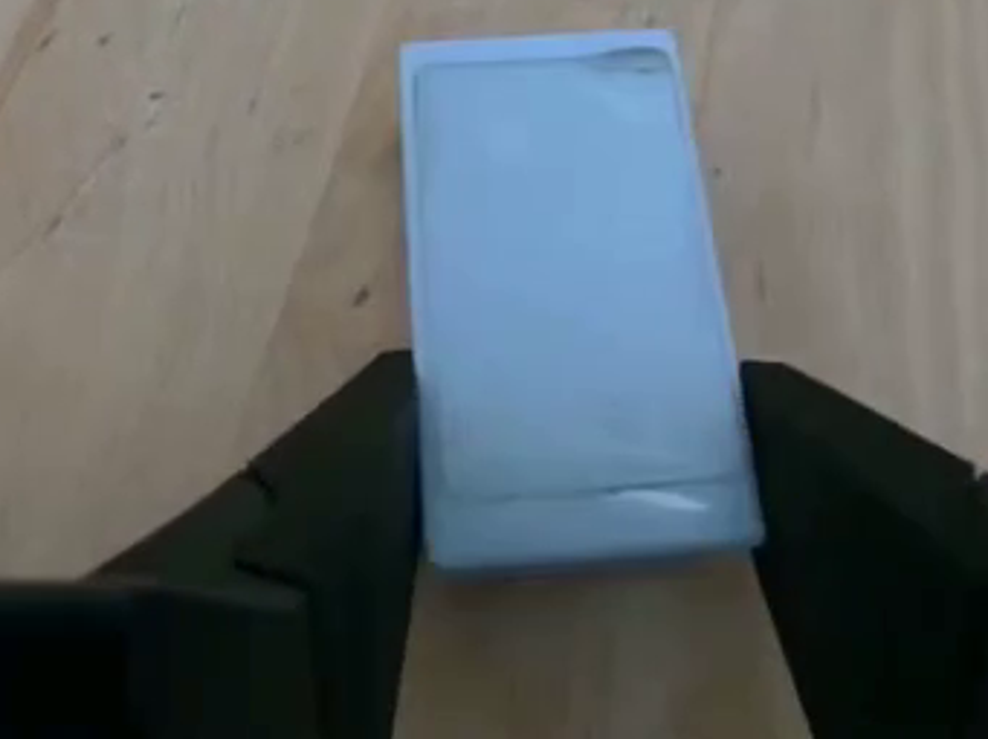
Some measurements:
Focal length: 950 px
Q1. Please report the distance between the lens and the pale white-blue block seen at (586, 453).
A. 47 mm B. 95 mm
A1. B

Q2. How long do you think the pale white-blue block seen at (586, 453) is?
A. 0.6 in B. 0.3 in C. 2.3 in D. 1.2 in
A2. C

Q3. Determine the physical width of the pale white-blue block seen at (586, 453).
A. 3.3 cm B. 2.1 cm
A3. A

